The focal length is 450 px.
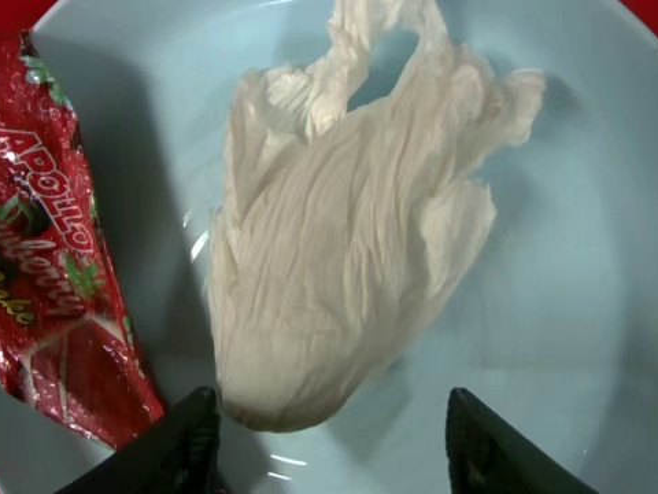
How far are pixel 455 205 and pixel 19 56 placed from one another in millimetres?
99

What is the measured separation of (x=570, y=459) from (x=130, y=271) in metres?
0.123

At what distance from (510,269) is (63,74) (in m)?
0.112

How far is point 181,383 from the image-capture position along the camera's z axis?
0.126m

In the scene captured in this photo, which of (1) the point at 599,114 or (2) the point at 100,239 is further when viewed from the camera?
(2) the point at 100,239

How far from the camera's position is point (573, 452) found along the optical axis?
0.105m

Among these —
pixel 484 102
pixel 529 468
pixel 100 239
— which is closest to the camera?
pixel 529 468

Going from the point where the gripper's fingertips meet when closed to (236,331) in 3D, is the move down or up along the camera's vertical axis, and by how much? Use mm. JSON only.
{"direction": "up", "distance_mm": 19}

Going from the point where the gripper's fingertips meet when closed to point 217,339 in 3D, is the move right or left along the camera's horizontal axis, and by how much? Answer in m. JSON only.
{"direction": "left", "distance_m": 0.022}

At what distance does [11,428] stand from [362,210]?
4.61 inches

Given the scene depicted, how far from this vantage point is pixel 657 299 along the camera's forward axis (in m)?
0.092

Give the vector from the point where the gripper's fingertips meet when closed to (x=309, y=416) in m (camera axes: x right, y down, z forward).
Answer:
(-0.004, -0.003, -0.011)

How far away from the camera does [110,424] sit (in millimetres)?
115

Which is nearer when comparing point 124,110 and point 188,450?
point 188,450

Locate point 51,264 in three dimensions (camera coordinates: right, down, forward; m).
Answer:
(-0.067, 0.004, 0.108)

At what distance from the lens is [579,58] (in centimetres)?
8.2

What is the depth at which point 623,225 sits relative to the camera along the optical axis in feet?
0.301

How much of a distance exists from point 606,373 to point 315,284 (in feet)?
0.233

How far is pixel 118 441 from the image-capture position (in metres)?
0.116

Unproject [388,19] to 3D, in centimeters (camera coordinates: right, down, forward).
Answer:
(1.1, -4.2, 8.2)

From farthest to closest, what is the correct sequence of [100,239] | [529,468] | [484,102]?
[100,239] → [484,102] → [529,468]

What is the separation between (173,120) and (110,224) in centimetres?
3.4

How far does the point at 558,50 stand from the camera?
0.270ft

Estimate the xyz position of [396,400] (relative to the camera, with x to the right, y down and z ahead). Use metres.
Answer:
(0.017, 0.039, 0.113)

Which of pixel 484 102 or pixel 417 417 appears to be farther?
pixel 417 417

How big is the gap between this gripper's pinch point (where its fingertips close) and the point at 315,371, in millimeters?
18

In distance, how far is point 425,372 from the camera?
0.362ft
